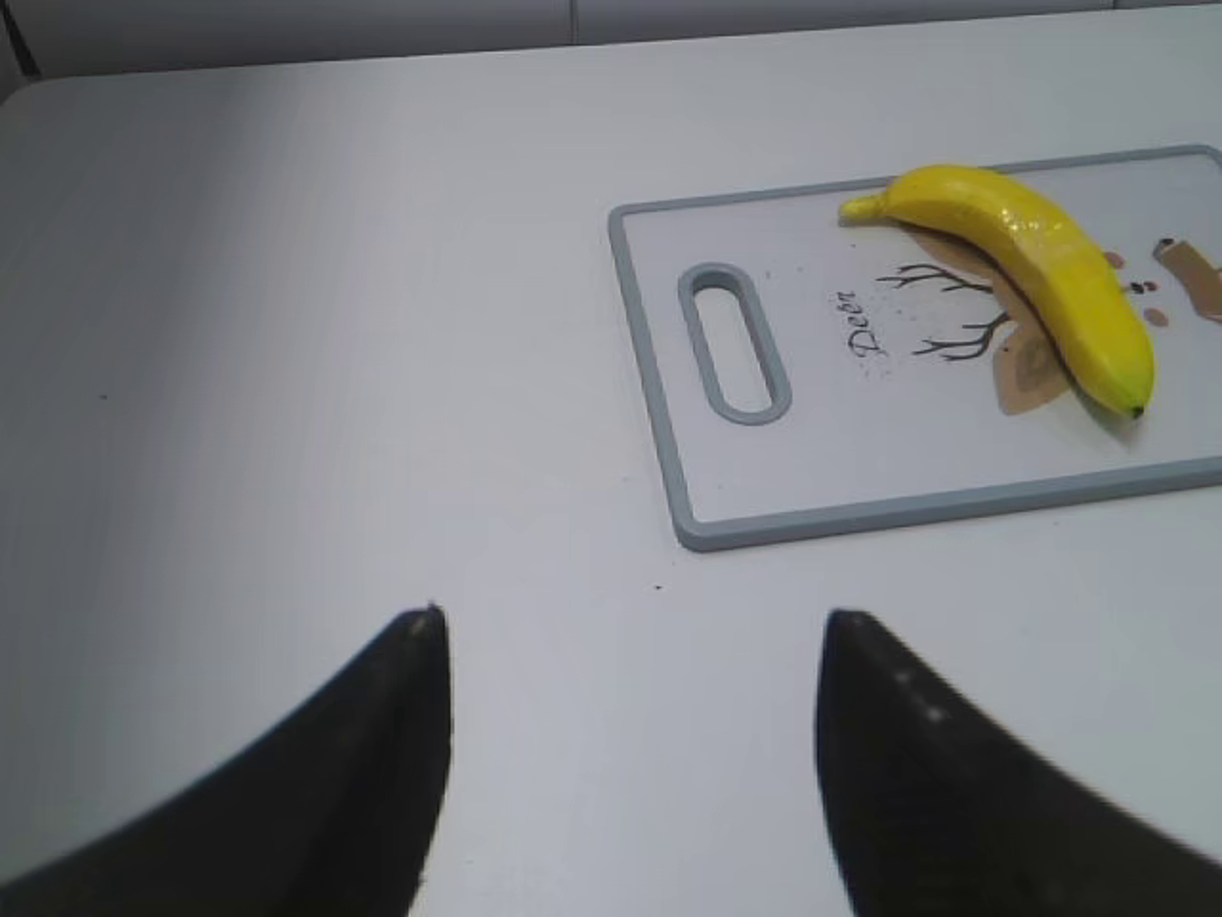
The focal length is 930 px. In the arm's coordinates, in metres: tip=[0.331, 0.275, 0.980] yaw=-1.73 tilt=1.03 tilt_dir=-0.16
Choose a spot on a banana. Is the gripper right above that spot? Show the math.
Banana: at (1041, 249)
Where the gripper would land: below the picture
Error right in the picture ≈ 0.204 m
Error up in the picture ≈ 0.306 m
Picture right, in the arm's axes = (cos(yaw), sin(yaw)) = (cos(-1.73), sin(-1.73)) = (-0.159, -0.987)
Picture up, in the arm's axes = (-sin(yaw), cos(yaw)) = (0.987, -0.159)
Move = error right * picture right + error up * picture up = 0.204 * (-0.159, -0.987) + 0.306 * (0.987, -0.159) = (0.270, -0.250) m
Target = tip + move = (0.331, 0.275) + (0.270, -0.250) = (0.601, 0.025) m
Length of the move = sqrt(0.270^2 + (-0.250)^2) = 0.368 m
Lined up (within 0.02 m)? 0.368 >= 0.02, so no
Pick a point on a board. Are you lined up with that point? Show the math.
Board: at (919, 402)
Where the gripper would land: below the picture
Error right in the picture ≈ 0.139 m
Error up in the picture ≈ 0.233 m
Picture right, in the arm's axes = (cos(yaw), sin(yaw)) = (cos(-1.73), sin(-1.73)) = (-0.159, -0.987)
Picture up, in the arm's axes = (-sin(yaw), cos(yaw)) = (0.987, -0.159)
Move = error right * picture right + error up * picture up = 0.139 * (-0.159, -0.987) + 0.233 * (0.987, -0.159) = (0.208, -0.174) m
Target = tip + move = (0.331, 0.275) + (0.208, -0.174) = (0.539, 0.101) m
Length of the move = sqrt(0.208^2 + (-0.174)^2) = 0.271 m
Lined up (within 0.02 m)? 0.271 >= 0.02, so no
